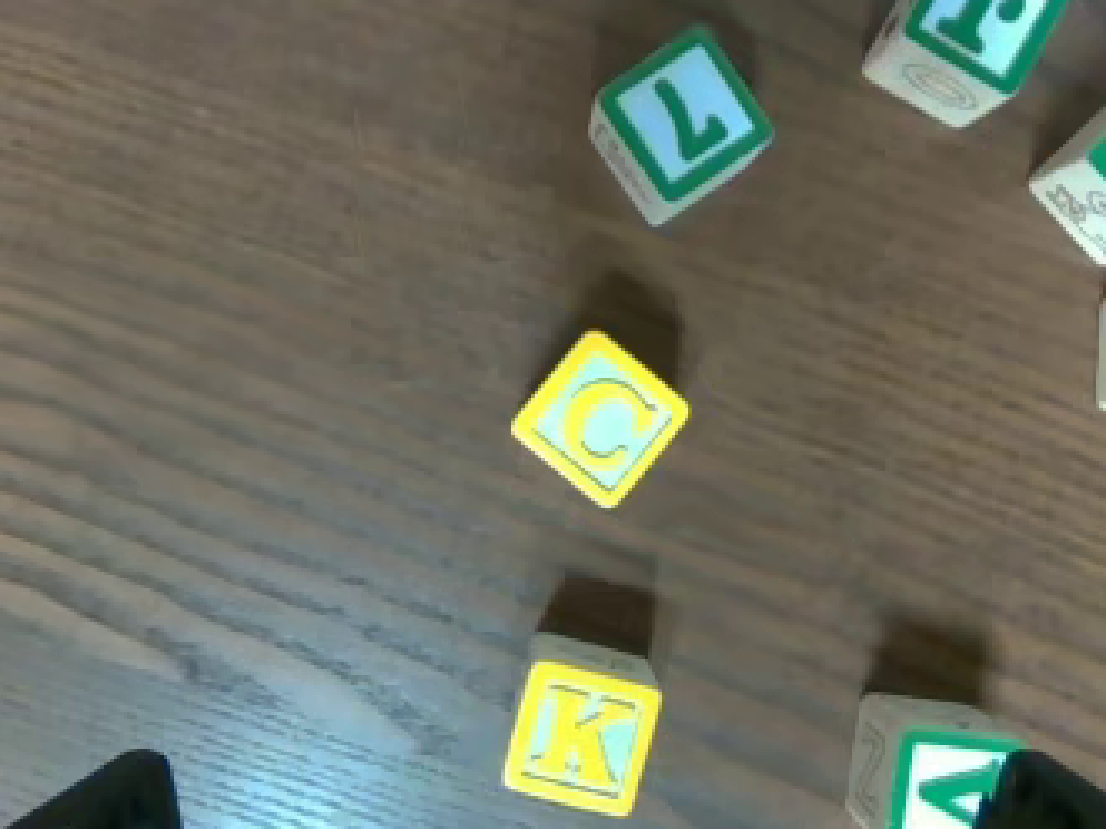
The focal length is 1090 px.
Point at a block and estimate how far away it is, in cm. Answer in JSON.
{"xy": [977, 11], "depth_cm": 24.4}
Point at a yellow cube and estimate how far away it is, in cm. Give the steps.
Position in the image: (599, 426)
Edge pixels: (548, 376), (652, 461)
Size in pixels = √((652 − 548)² + (461 − 376)²) = 134 px
Actual size ≈ 3.0 cm
Depth = focal length × actual size / size in pixels = 1090 × 3.0 / 134 = 24.4 cm
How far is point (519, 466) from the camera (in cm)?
27.2
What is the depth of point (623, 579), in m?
0.27
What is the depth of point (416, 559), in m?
0.27
